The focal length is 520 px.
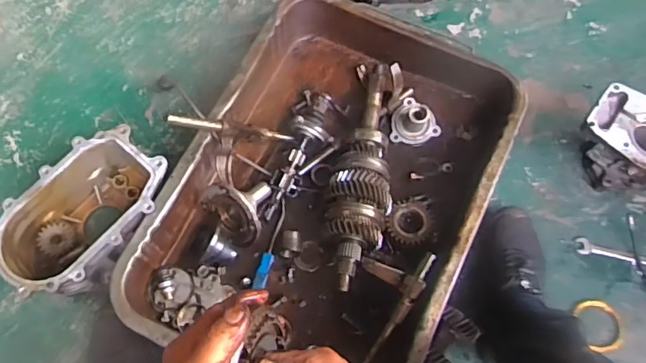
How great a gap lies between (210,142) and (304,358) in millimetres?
526

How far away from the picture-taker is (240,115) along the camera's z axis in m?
0.908

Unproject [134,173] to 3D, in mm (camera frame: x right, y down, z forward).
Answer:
(-319, -13, 859)

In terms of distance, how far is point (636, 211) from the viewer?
3.013 feet

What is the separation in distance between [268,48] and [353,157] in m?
0.245

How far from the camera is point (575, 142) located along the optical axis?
3.035 ft

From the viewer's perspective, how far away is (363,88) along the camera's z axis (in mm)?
954

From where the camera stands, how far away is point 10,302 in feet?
2.597

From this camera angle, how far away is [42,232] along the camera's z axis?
0.773 m

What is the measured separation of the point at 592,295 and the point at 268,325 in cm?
65.9

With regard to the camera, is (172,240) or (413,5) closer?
(172,240)

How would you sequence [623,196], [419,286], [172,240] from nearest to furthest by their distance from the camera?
1. [419,286]
2. [172,240]
3. [623,196]

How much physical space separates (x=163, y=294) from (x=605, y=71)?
887 millimetres

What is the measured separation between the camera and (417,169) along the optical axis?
91.9 cm

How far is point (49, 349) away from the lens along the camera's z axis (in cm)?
76.9

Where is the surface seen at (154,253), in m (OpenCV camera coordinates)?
(-0.267, 0.115, 0.806)

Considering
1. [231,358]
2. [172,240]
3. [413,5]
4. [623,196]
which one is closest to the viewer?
[231,358]

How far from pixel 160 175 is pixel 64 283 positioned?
20.2cm

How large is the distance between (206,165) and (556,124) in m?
0.603

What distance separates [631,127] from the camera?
0.854m

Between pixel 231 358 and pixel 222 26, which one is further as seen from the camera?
pixel 222 26

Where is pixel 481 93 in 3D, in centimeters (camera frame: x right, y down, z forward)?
(25.8, -14.5, 90.0)
